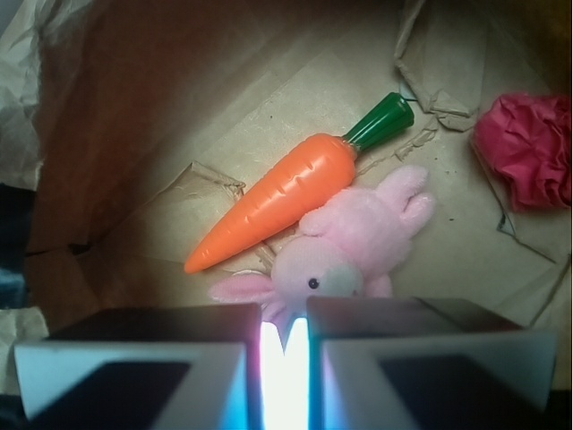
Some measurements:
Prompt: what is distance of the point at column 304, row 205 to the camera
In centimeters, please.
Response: Around 15.1 centimeters.

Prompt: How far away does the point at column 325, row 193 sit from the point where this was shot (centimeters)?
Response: About 14.9 centimeters from the camera.

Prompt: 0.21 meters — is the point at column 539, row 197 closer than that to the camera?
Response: yes

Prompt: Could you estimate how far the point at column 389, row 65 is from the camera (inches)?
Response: The point at column 389, row 65 sits about 6.4 inches away.

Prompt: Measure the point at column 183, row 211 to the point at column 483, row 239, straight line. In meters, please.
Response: About 0.172 meters, straight-line.

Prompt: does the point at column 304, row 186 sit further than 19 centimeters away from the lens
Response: no

